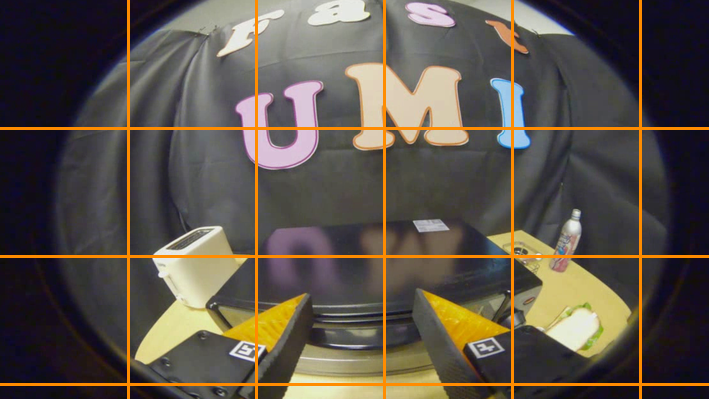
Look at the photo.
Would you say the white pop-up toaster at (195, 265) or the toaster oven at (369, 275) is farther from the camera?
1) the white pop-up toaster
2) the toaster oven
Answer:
1
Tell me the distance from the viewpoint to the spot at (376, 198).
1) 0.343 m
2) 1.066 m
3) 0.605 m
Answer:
3
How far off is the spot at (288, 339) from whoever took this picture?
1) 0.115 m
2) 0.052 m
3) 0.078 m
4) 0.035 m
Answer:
3
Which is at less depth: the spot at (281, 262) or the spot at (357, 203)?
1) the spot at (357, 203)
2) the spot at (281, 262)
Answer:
2
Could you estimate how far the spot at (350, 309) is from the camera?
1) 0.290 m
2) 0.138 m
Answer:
2
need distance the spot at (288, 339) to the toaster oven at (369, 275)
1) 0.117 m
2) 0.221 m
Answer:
1
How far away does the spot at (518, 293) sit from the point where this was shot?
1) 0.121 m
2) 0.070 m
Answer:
1
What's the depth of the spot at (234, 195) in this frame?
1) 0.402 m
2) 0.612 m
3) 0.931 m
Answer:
2
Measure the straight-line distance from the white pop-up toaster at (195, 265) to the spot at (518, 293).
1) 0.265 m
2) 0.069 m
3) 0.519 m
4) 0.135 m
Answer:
3
